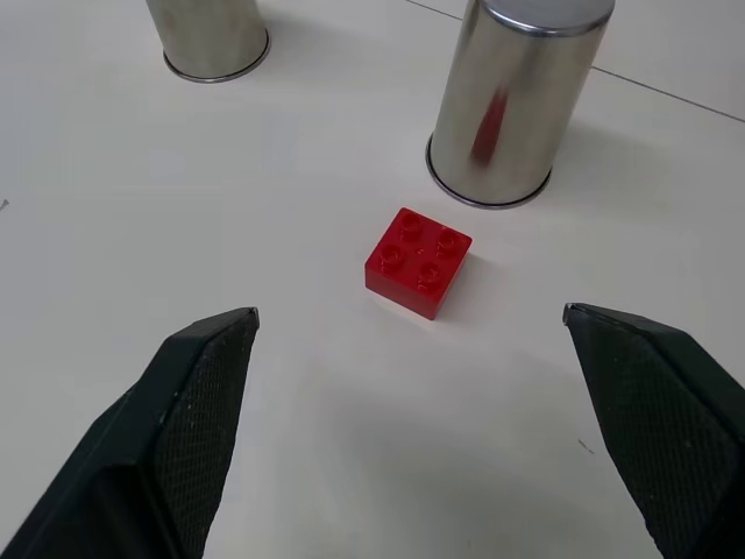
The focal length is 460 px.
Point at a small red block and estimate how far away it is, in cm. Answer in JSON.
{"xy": [419, 263], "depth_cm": 17.6}
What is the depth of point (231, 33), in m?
0.242
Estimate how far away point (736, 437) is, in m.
0.057
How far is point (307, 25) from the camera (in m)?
0.276
